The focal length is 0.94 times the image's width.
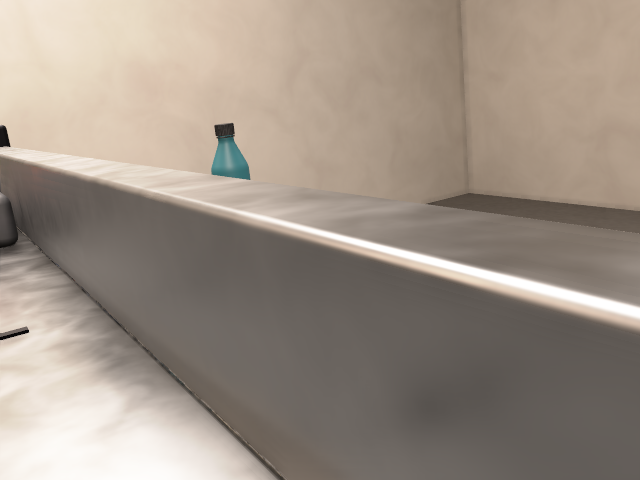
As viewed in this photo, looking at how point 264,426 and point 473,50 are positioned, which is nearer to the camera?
point 264,426

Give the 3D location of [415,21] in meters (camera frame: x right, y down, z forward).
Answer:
(0.833, -1.907, 5.264)

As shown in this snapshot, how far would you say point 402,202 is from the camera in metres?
0.25

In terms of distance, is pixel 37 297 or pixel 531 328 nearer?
pixel 531 328

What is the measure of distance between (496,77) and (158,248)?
17.904 feet

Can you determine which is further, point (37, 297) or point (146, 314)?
point (37, 297)

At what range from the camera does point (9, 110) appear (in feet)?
11.99

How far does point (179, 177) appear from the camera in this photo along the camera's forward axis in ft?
1.38

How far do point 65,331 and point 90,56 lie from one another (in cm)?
377.7

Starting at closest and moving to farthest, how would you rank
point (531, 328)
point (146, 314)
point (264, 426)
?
1. point (531, 328)
2. point (264, 426)
3. point (146, 314)

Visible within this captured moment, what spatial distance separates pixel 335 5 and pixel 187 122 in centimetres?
157.2

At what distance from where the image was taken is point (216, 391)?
340mm

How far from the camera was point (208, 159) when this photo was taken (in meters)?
4.40

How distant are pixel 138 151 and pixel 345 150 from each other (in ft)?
5.69

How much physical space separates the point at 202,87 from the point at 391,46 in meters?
1.78

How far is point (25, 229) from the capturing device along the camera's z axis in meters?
0.96

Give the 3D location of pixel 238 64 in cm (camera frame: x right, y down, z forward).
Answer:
(-59.7, -128.6, 442.0)

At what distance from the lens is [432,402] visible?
0.580ft

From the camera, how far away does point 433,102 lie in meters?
5.51

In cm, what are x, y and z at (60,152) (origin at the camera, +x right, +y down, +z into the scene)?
(-165.4, -55.8, 384.5)

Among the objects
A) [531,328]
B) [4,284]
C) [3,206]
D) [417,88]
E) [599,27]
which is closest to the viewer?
[531,328]

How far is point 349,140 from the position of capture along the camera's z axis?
5061 mm

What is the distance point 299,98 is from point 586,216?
7.773 feet
